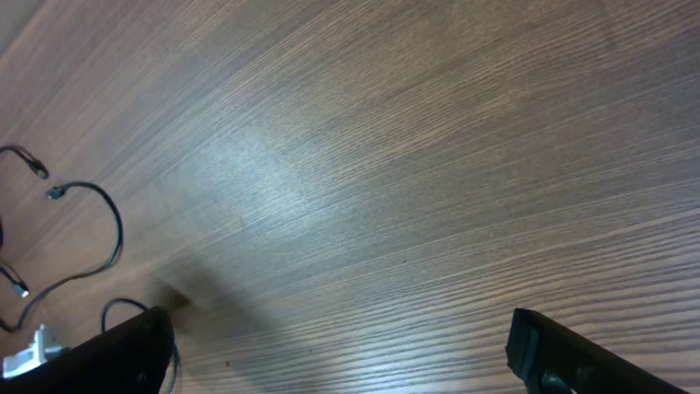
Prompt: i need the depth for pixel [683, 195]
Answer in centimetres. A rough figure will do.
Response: approximately 25 cm

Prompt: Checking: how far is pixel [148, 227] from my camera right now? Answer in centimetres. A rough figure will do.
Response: approximately 47 cm

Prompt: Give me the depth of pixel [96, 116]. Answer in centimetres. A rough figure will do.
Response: approximately 47 cm

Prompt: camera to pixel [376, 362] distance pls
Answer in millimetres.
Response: approximately 374 mm

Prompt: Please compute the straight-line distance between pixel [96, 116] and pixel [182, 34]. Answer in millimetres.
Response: approximately 183 mm

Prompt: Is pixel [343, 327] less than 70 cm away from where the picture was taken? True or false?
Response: true

